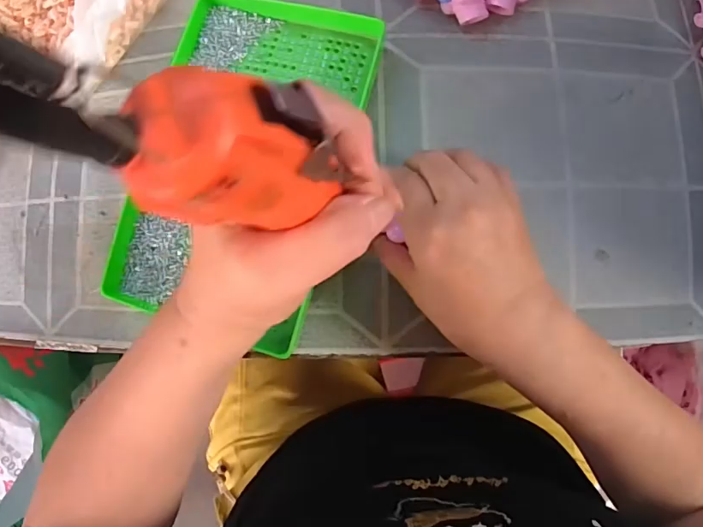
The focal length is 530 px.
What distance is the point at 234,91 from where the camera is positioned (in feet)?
0.366

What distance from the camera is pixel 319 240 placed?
0.184 meters

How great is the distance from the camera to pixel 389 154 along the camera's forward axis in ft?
1.227

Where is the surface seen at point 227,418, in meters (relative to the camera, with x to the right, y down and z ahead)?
(-0.123, 0.157, 0.501)

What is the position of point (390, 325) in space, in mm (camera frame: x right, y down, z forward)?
(27, 43, 369)

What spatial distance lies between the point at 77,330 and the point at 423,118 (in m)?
0.320

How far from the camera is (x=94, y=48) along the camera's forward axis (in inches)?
13.48

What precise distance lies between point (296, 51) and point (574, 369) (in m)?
0.295

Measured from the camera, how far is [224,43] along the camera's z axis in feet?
1.211

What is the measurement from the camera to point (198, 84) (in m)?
0.107

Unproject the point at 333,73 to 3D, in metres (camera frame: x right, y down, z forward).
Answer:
(-0.012, -0.140, 0.371)

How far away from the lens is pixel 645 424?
11.10 inches

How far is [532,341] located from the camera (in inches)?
11.27

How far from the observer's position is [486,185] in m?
0.295
